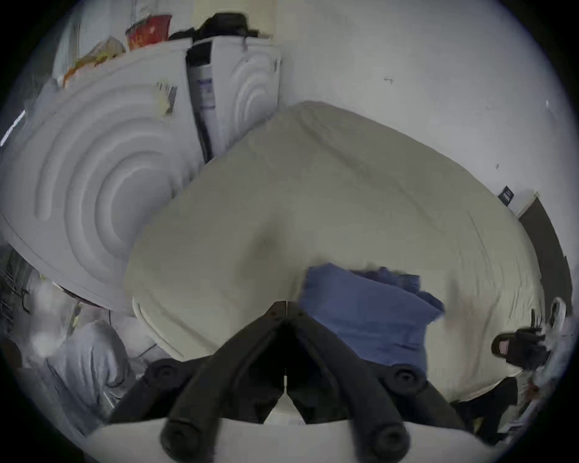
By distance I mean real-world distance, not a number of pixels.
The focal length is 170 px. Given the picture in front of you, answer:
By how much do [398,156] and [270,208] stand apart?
21.54 inches

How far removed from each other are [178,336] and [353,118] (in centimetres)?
103.8

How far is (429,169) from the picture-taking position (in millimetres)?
530

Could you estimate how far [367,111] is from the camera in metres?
0.81

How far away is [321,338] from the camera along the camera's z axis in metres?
0.07

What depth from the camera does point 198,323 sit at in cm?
21.9

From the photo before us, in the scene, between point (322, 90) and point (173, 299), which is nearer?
point (173, 299)

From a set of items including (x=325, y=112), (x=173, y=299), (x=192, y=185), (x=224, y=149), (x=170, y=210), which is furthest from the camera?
(x=325, y=112)

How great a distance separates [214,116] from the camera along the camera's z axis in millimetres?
485

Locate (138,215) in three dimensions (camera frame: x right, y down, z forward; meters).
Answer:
(-0.396, -0.041, 0.342)

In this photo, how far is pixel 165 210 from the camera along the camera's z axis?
31.8 cm

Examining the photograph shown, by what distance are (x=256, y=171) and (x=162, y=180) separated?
0.28 metres

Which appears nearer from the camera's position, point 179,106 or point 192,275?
point 192,275

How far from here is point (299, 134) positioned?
1.742 feet

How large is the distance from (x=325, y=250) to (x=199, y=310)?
22.8 centimetres

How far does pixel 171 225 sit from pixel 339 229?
0.33 metres

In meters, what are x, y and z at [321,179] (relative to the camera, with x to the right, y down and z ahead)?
(0.076, -0.124, 0.397)

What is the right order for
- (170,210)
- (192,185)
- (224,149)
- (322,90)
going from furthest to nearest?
(322,90) → (224,149) → (192,185) → (170,210)

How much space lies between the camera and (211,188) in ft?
1.17

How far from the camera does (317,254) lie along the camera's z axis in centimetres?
28.7

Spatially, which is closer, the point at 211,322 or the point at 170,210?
the point at 211,322

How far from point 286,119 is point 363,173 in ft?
1.31

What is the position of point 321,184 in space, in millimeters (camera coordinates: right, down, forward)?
(74, -109, 387)
